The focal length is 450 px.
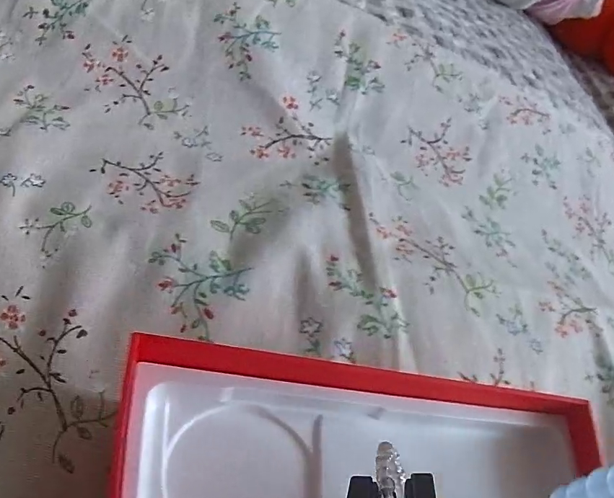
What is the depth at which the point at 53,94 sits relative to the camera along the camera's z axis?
0.958ft

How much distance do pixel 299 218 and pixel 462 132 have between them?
0.583 feet

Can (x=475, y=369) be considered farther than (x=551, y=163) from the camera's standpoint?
No

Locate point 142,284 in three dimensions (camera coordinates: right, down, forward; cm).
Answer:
(-7.1, 1.3, 22.1)

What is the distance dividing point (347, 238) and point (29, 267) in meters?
0.16

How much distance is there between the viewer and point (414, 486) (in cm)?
10.0

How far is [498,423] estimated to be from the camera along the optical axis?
7.35 inches

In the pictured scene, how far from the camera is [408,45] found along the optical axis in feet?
1.26

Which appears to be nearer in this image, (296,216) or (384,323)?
(384,323)

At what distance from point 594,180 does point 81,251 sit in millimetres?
415

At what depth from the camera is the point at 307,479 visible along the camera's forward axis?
162 millimetres

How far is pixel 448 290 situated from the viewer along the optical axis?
281 millimetres

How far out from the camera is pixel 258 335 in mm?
224

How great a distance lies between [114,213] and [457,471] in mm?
190

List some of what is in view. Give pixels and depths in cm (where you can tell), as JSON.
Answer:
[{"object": "red box", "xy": [578, 406], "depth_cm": 18.9}, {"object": "clear bead bracelet", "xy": [388, 463]}]

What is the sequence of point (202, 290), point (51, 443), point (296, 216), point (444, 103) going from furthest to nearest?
point (444, 103) > point (296, 216) > point (202, 290) > point (51, 443)

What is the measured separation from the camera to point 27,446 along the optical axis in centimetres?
16.3

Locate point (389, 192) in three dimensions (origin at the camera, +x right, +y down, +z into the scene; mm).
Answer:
(52, -37, 332)
